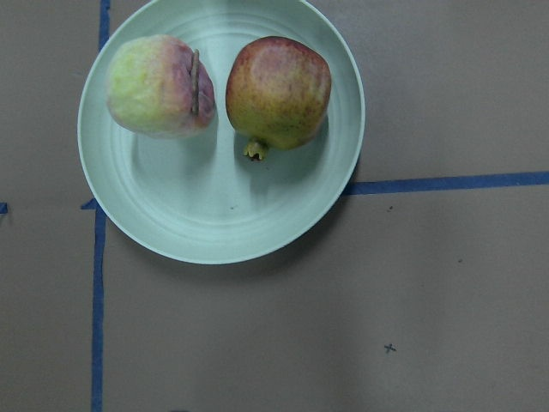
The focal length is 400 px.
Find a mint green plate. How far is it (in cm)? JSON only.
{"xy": [199, 203], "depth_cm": 33.0}
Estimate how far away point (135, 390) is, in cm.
32.7
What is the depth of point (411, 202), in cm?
31.4
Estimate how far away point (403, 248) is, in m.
0.31
